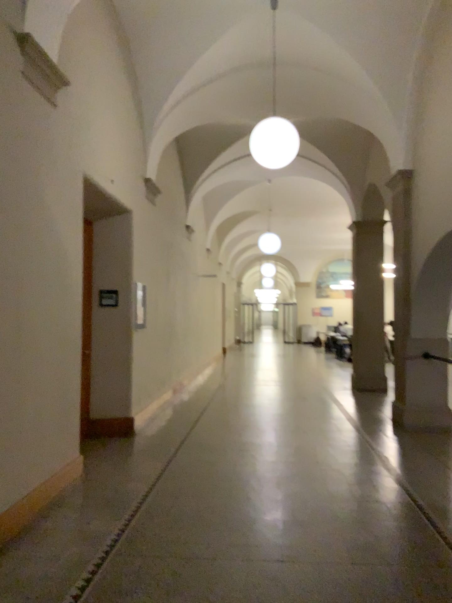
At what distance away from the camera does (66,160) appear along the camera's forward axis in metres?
4.13

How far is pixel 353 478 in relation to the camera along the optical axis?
428 cm

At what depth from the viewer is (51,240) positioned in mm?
3865

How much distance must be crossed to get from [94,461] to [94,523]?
138cm

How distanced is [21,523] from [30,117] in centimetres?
268

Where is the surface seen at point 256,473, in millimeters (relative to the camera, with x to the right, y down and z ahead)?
(274, 1546, 4379)

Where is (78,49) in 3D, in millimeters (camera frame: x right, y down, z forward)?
(-1323, -2202, 4535)

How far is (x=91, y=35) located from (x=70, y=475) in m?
4.09

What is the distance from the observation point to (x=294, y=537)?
3.17 m

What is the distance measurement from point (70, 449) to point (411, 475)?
290 centimetres

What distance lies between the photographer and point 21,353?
339 cm

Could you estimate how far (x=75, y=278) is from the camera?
14.5 ft

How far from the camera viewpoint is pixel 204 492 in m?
3.92

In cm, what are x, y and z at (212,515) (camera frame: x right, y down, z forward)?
(-9, 153, 349)

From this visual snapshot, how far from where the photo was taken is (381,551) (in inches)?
118

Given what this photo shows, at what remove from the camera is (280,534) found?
3207 mm
